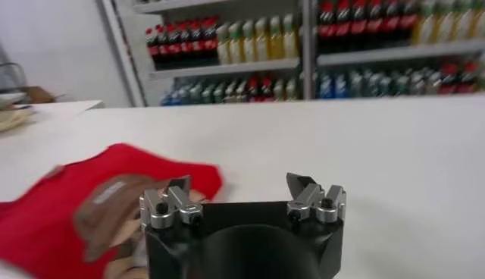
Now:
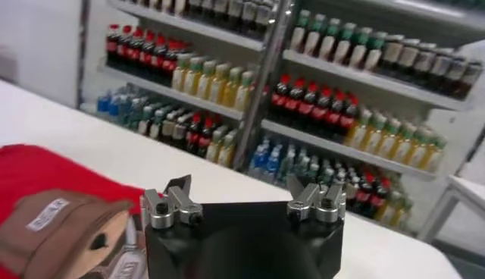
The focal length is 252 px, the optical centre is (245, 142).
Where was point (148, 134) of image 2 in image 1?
hidden
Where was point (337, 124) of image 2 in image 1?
[398, 29]
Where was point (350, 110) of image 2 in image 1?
[409, 6]
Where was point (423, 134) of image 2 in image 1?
out of view
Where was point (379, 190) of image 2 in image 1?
[463, 78]
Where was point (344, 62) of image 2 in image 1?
out of view
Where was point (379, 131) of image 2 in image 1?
[449, 16]
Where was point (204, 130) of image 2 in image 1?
[265, 91]
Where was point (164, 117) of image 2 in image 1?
[224, 94]
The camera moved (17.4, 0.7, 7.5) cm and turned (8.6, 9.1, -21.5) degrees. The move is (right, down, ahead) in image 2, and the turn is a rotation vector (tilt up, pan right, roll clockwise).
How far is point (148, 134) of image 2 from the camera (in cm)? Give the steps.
In image 1: hidden, so can't triangulate
Estimated depth ≈ 147.0 cm
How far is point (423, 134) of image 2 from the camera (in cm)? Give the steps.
In image 1: out of view, so can't triangulate
Estimated depth ≈ 117.3 cm
